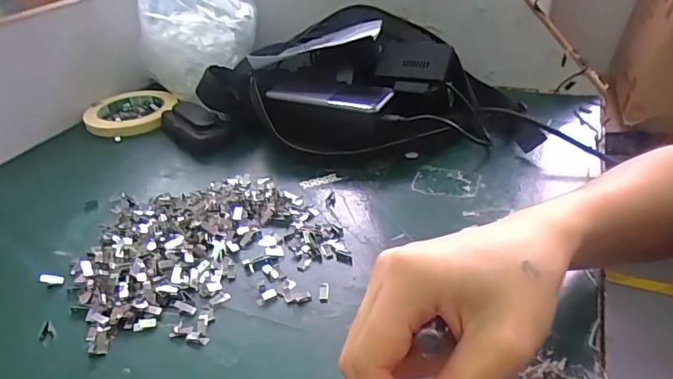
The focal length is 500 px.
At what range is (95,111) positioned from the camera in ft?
2.022

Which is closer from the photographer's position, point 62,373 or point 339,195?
point 62,373

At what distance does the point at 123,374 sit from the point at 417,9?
494 millimetres

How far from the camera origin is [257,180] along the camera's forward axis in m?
0.468

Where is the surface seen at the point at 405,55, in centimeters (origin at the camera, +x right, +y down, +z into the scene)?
(7.1, -13.7, 51.3)

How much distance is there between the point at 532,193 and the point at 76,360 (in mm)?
359

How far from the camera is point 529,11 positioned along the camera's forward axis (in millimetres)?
554

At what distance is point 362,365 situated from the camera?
197mm

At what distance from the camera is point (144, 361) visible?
304mm

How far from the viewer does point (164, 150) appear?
0.544 meters

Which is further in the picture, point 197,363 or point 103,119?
point 103,119

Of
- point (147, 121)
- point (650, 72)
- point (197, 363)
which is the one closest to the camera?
point (197, 363)

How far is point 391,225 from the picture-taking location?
398 millimetres

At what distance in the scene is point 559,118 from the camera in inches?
21.04

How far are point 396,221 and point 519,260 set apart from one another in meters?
0.191

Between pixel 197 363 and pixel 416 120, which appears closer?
pixel 197 363

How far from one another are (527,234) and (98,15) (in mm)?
593

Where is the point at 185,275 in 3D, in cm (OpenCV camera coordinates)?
(-10.7, 6.1, 35.6)

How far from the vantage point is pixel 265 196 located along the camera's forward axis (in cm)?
43.3

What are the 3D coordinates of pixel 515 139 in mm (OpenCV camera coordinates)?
(177, -50, 494)

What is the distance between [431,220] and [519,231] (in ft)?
0.543

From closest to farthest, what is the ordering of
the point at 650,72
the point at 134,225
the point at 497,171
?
the point at 134,225
the point at 497,171
the point at 650,72

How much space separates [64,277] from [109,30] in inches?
15.01
